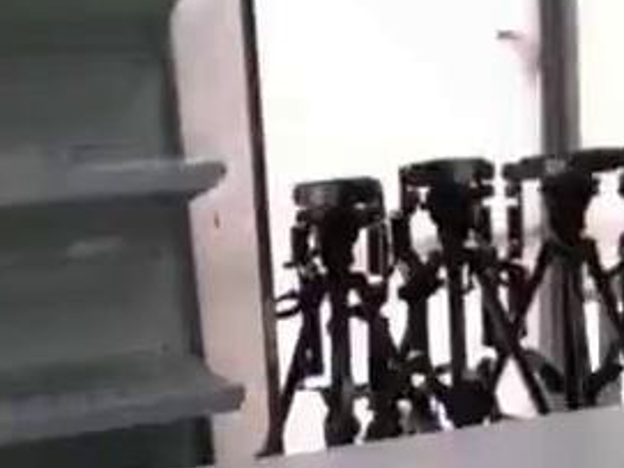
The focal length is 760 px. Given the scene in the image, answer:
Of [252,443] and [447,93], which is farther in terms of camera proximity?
[447,93]

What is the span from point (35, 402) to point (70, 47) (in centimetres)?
71.7

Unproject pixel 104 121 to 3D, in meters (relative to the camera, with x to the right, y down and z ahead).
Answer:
(-0.415, -0.227, 1.503)

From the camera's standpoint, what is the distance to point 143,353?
58.79 inches

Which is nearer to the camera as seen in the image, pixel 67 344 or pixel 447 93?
pixel 67 344

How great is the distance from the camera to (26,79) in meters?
1.443

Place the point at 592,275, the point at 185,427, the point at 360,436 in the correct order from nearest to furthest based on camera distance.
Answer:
the point at 360,436, the point at 185,427, the point at 592,275

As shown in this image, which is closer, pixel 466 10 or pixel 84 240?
pixel 84 240

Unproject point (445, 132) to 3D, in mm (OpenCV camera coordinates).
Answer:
(321, -249, 2047)

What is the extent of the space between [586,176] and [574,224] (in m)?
0.106

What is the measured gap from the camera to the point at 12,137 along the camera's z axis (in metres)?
1.428

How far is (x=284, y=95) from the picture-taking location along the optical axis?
1.837 metres

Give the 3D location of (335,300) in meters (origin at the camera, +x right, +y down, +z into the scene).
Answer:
(0.037, 0.123, 1.410)

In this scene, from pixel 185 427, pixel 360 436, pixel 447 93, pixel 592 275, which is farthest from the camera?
pixel 447 93

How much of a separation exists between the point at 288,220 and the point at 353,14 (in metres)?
0.535

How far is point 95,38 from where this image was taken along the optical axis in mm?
1501

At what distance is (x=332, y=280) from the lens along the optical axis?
142.9 cm

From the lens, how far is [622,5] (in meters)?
2.255

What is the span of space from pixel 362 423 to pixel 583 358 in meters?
0.546

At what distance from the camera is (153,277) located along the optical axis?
1508 mm

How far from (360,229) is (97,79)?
1.963 feet

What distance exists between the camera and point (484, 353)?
1707 mm

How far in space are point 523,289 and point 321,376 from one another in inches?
20.70
